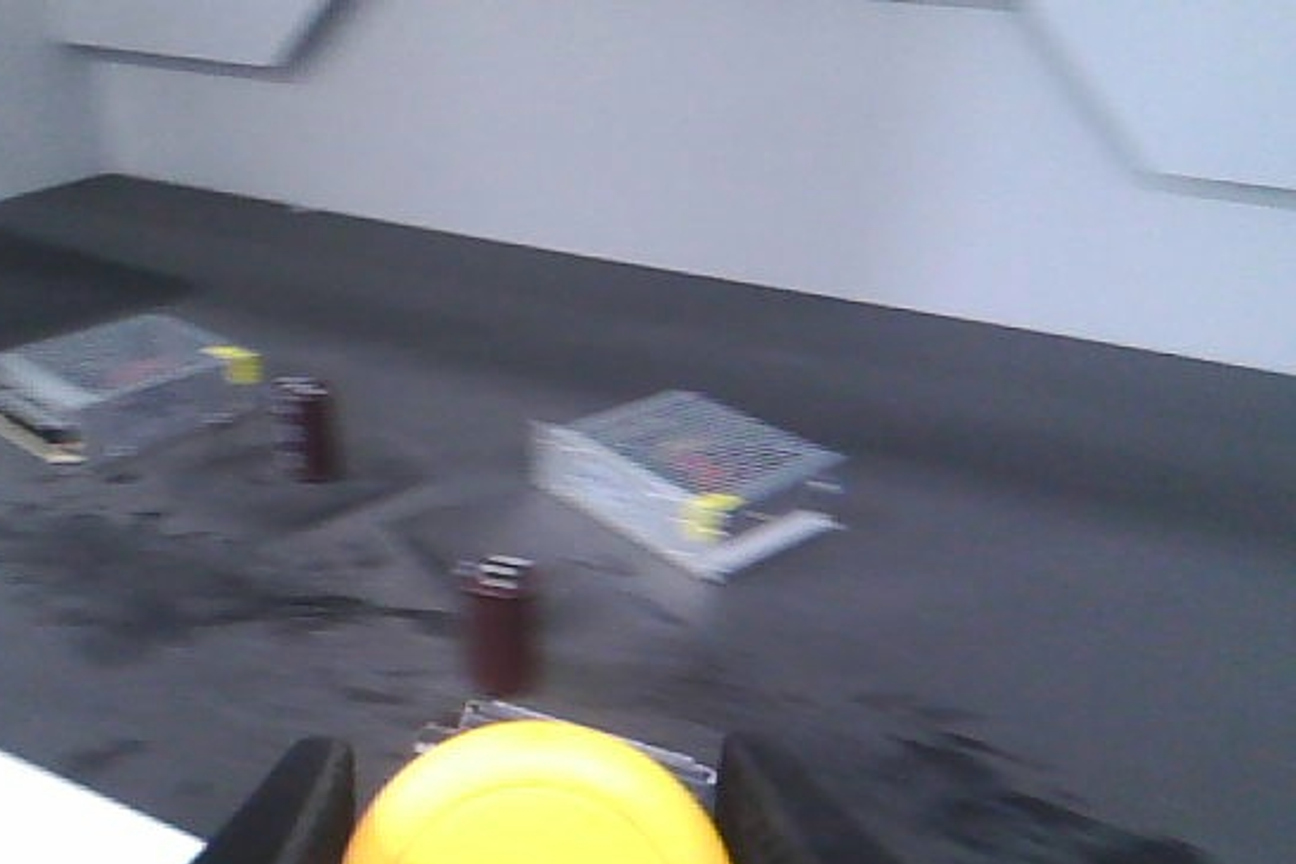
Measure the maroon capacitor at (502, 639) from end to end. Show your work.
Physical span ≈ 5.7 cm
Edge pixels: (494, 558), (508, 695)
Span in the image = √((508 − 494)² + (695 − 558)²) = 138 px
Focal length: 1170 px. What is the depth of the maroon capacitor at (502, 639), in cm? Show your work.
Depth = focal length × physical span ÷ span in the image = 1170 × 5.7 ÷ 138 = 48.3 cm
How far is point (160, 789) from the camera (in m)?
0.43
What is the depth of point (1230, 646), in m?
0.54
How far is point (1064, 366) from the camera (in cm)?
84.6
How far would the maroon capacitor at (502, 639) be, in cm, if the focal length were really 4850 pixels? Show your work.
Depth = focal length × physical span ÷ span in the image = 4850 × 5.7 ÷ 138 = 200.3 cm
